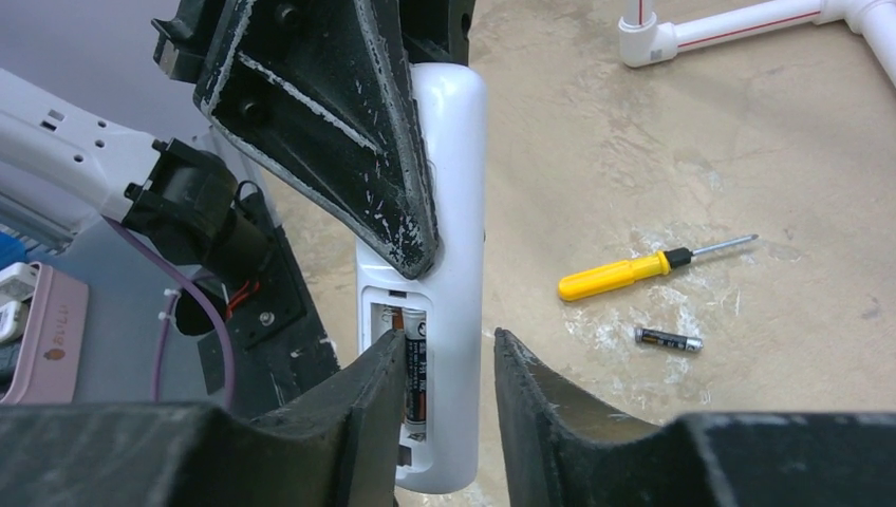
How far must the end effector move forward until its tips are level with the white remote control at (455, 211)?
0.021 m
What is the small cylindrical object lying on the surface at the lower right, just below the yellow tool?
a battery
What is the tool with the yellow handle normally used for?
It is a screwdriver, used for tightening or loosening screws.
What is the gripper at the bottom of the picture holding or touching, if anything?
It seems to be at a white battery-powered device with an open battery compartment, though it isn't clear whether it is touching it.
